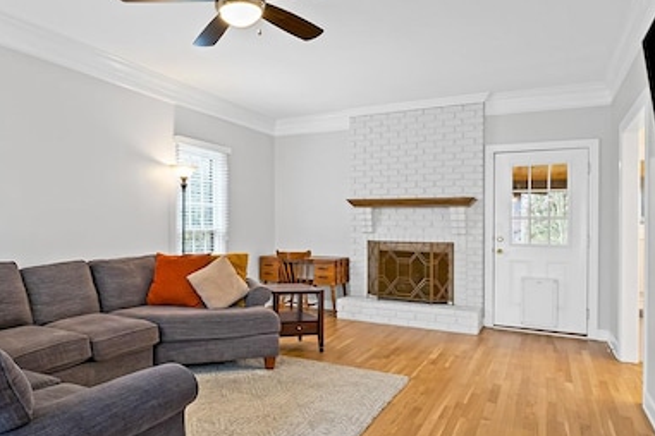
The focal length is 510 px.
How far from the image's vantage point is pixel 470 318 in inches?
228

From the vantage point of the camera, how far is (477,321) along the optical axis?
5.83 metres

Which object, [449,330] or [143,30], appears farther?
[449,330]

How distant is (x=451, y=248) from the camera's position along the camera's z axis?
6.28 meters

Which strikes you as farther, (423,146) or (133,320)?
(423,146)

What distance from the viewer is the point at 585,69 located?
5221mm

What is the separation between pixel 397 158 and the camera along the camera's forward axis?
645 centimetres

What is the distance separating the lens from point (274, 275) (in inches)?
263

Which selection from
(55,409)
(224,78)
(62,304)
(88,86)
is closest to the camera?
(55,409)

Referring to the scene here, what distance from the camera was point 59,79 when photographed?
3.89 m

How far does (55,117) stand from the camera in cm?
385

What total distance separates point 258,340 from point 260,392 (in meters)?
0.55

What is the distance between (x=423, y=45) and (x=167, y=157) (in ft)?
8.65

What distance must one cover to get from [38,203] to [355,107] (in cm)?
405

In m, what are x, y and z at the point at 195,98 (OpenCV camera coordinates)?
(-1.47, -1.31, 5.45)

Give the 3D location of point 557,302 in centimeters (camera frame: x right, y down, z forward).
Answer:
(239, 91, 590)

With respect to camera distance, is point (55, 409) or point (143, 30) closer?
point (55, 409)

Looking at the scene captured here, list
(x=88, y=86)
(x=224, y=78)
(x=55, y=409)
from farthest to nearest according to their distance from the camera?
(x=224, y=78)
(x=88, y=86)
(x=55, y=409)

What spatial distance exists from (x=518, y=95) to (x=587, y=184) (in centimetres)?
118

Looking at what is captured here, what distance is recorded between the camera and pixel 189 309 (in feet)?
13.2

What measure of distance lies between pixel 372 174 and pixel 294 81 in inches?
71.0

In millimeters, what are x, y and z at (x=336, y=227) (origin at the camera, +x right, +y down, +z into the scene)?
(77, 128, 6937)

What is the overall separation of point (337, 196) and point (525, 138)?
2.28 m
